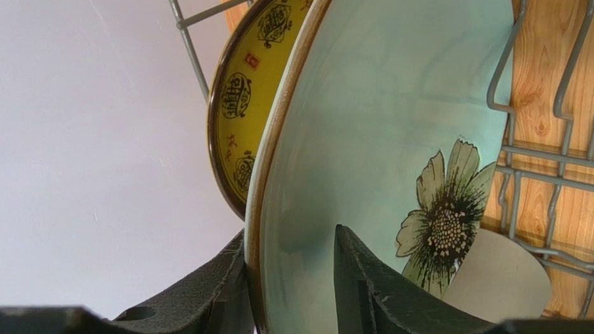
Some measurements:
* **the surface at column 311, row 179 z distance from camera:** 130 millimetres.
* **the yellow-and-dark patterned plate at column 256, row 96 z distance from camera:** 213 millimetres.
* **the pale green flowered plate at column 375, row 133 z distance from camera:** 159 millimetres.
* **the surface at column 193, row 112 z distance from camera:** 360 millimetres.
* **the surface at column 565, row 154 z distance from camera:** 232 millimetres.
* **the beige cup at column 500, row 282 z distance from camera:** 259 millimetres.
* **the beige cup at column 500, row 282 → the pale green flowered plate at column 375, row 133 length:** 166 millimetres.
